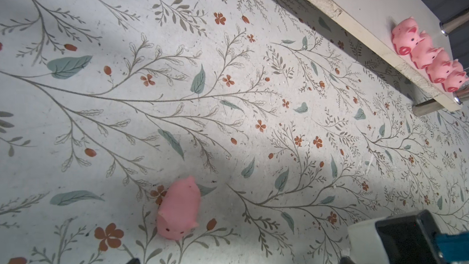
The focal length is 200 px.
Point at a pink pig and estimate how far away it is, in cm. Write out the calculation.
Pixel: (177, 212)
Edge pixels: (159, 206), (198, 209)
Size in the image = √((198 − 159)² + (209 − 206)²) = 39 px
Actual size ≈ 3.0 cm
Distance from the camera = focal length × actual size ÷ size in the image = 200 × 3.0 ÷ 39 = 15.4 cm
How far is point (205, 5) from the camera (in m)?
0.24
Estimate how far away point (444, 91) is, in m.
0.35
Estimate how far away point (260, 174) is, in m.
0.22
